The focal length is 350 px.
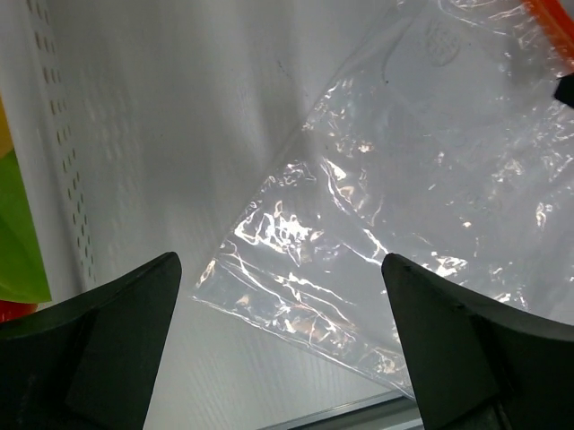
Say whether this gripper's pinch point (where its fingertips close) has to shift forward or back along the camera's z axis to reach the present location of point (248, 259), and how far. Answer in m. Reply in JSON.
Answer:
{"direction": "forward", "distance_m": 0.069}

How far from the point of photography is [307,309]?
241 mm

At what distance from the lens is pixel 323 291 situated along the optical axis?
0.781 feet

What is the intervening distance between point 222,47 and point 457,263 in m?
0.21

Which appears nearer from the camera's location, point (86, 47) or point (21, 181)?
point (21, 181)

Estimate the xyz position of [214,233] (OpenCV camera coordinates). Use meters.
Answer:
(-0.044, 0.009, 0.207)

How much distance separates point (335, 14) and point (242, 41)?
0.05 meters

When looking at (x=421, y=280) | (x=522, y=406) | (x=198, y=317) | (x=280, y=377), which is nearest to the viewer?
(x=522, y=406)

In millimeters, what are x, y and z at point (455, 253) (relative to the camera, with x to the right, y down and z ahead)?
(119, 25, 248)

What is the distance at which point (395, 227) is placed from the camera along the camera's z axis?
0.23 metres

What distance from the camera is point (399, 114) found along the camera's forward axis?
202 millimetres

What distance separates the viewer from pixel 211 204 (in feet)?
0.66

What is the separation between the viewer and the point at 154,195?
0.631 feet

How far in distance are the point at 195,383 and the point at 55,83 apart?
20.5 centimetres

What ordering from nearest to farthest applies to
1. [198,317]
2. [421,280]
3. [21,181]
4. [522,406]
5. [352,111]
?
[522,406] < [421,280] < [21,181] < [352,111] < [198,317]

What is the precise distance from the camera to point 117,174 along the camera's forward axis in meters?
0.18

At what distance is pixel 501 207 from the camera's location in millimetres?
240

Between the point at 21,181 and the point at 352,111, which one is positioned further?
the point at 352,111

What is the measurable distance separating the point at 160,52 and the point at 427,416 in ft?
0.61

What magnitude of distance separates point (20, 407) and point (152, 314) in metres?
0.06

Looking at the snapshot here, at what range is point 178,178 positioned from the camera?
0.628ft

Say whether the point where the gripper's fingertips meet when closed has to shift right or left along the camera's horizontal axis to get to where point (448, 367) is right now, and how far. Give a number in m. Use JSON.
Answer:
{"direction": "right", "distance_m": 0.045}

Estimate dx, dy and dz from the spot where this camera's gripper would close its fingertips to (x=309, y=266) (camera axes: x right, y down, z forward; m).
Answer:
(0.016, 0.012, 0.079)

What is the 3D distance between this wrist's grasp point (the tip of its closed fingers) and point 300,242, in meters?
0.07

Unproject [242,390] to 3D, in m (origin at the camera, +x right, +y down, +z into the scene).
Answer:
(-0.034, 0.128, 0.258)

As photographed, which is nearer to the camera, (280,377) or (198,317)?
(198,317)

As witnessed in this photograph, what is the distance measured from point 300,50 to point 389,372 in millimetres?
246
